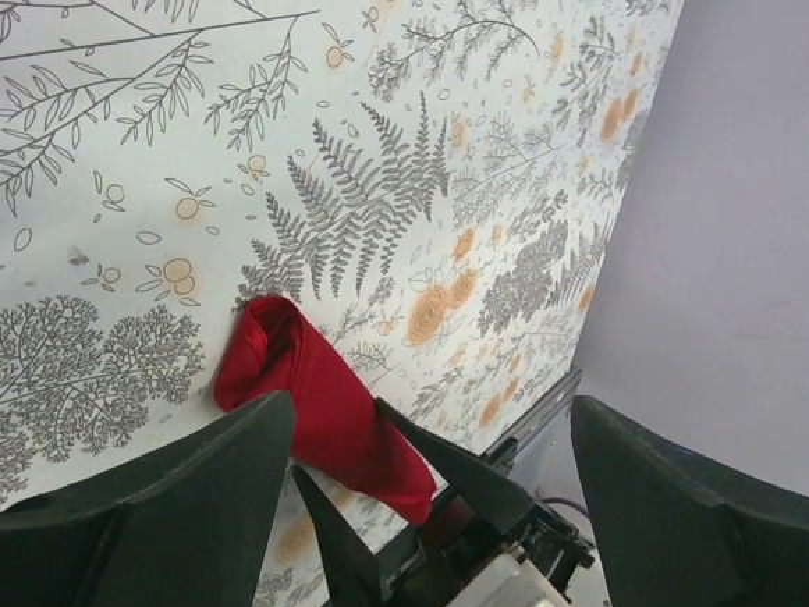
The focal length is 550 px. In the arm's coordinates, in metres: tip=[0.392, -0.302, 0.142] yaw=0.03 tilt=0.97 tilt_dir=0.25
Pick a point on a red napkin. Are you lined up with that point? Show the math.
Red napkin: at (276, 351)
Where the gripper would land if lowered vertically: (166, 267)
Error right in the picture ~ 0.034 m
Error up in the picture ~ -0.063 m
Picture right, in the arm's axes = (cos(yaw), sin(yaw)) = (cos(0.03), sin(0.03)) = (1.000, 0.030)
Picture up, in the arm's axes = (-sin(yaw), cos(yaw)) = (-0.030, 1.000)
Move = error right * picture right + error up * picture up = 0.034 * (1.000, 0.030) + (-0.063) * (-0.030, 1.000) = (0.036, -0.062) m
Target = tip + move = (0.392, -0.302) + (0.036, -0.062) = (0.428, -0.364) m
Distance to move = sqrt(0.036**2 + (-0.062)**2) = 0.072 m
Lined up (within 0.02 m)? 0.072 >= 0.02, so no
